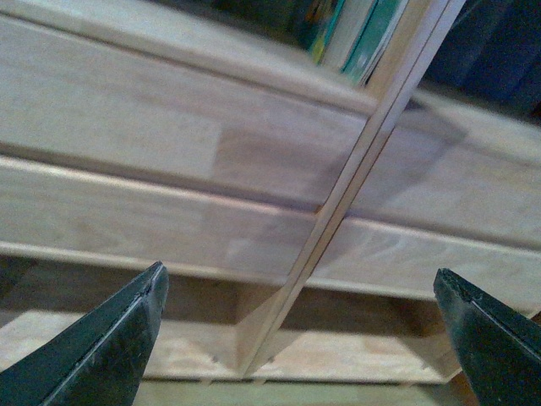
Tell me if the surface at column 405, row 141 is farther away than the surface at column 334, row 230. No
Tell me the distance from the viewpoint to the surface at column 117, row 114. [millimetres] Tell me briefly. The camera sees the surface at column 117, row 114 at a depth of 354mm.
What's the camera's distance to the surface at column 521, row 275 in millimetres? Tell me briefly. The camera sees the surface at column 521, row 275 at a depth of 638mm.
Estimate how far from the lens the surface at column 440, row 216 is. [millimetres] Tell me briefly. In this image, the depth of the surface at column 440, row 216 is roughly 517mm.
Need depth of the surface at column 32, row 361 from the camera. [millimetres] Tell me briefly. The depth of the surface at column 32, row 361 is 62mm.
54mm: is the surface at column 437, row 281 farther than that from the camera? Yes
